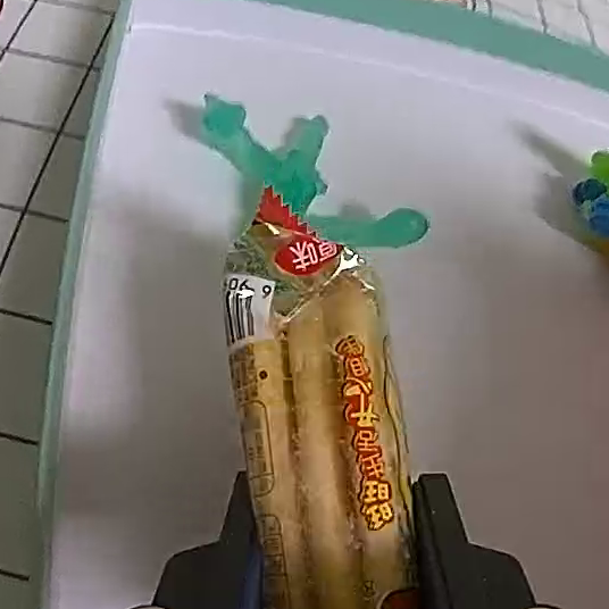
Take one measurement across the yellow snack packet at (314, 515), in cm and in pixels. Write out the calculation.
True span ≈ 2.3 cm
Edges: (257, 522), (411, 505)
Apparent span = √((411 - 257)² + (522 - 505)²) = 155 px
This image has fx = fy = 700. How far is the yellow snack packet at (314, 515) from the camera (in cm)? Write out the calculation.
Depth = focal length · true span / apparent span = 700 · 2.3 / 155 = 10.4 cm
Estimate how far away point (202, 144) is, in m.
0.191
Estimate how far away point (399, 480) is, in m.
0.104
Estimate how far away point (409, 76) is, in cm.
23.4
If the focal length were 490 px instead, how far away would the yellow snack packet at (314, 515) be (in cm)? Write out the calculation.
Depth = focal length · true span / apparent span = 490 · 2.3 / 155 = 7.3 cm
